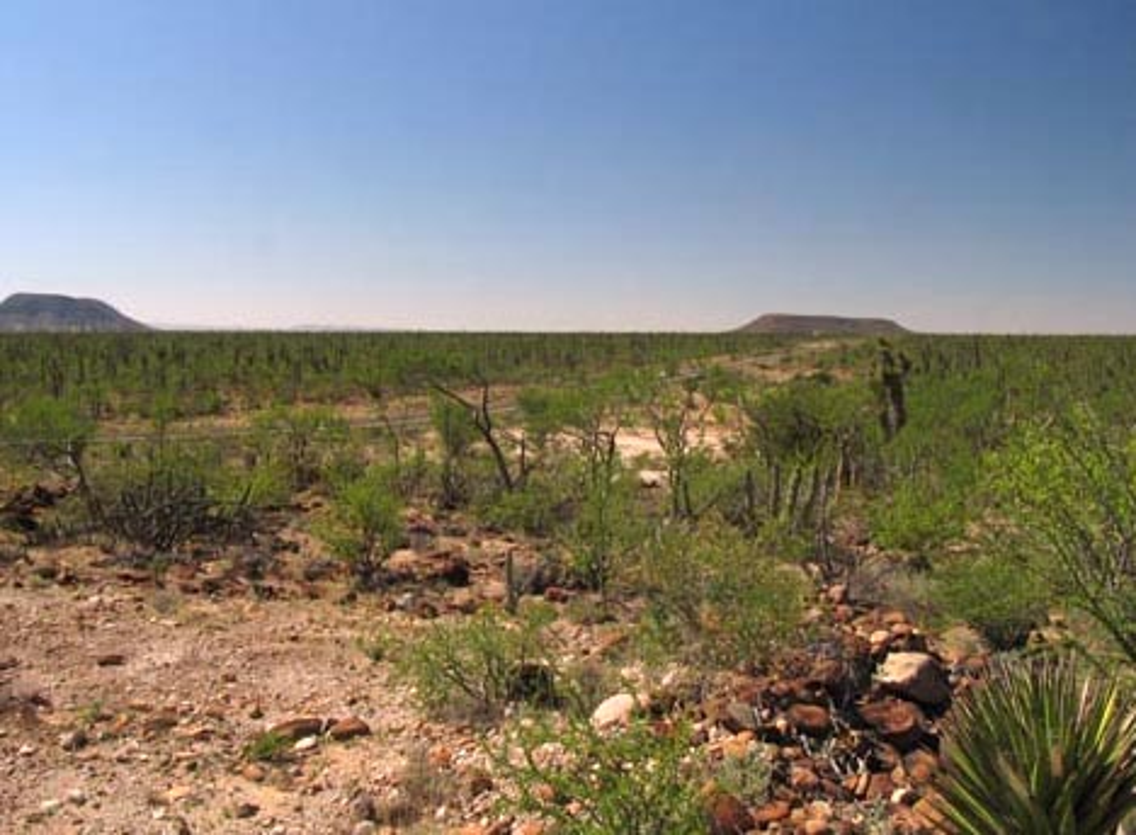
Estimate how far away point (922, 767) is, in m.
6.643
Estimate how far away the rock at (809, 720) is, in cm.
718.4
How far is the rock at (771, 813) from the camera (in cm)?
598.8
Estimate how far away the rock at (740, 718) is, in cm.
730.1
